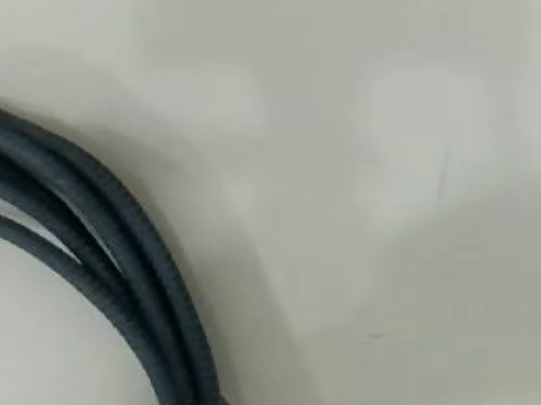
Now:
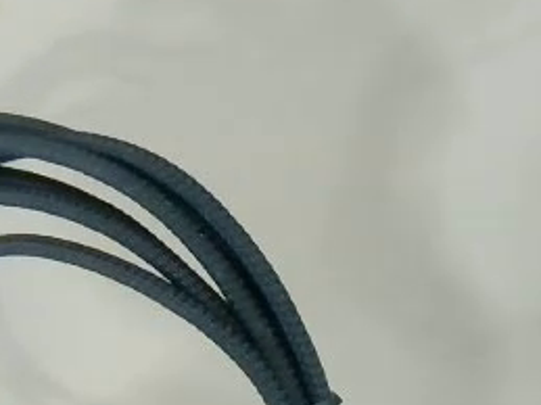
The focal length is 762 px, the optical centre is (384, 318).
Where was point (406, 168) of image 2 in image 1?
out of view
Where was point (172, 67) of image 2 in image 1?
out of view
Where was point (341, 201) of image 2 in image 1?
out of view
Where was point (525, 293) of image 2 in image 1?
out of view
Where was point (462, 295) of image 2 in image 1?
out of view
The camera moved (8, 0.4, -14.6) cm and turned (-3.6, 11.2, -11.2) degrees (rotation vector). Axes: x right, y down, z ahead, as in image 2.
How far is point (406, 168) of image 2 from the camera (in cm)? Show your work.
Same point in image 1: out of view, so can't triangulate
Depth ~ 29.7 cm
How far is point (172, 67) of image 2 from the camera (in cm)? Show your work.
Same point in image 1: out of view, so can't triangulate
Depth ~ 27.7 cm
